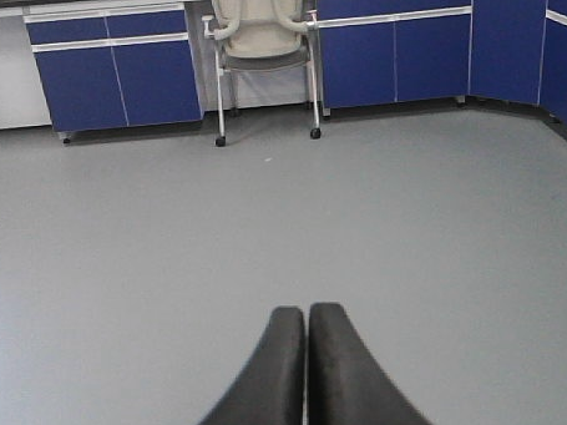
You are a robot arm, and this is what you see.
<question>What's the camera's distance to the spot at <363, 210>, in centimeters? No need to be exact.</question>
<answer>Roughly 233 centimeters</answer>
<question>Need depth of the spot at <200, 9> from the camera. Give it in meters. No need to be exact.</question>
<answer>Roughly 3.12 meters</answer>
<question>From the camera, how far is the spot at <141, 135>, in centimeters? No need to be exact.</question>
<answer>Roughly 345 centimeters</answer>
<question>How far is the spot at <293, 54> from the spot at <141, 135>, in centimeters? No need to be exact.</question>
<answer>Roughly 101 centimeters</answer>
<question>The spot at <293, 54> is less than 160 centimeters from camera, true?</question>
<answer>No</answer>
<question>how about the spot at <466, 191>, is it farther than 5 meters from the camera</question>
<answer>No</answer>
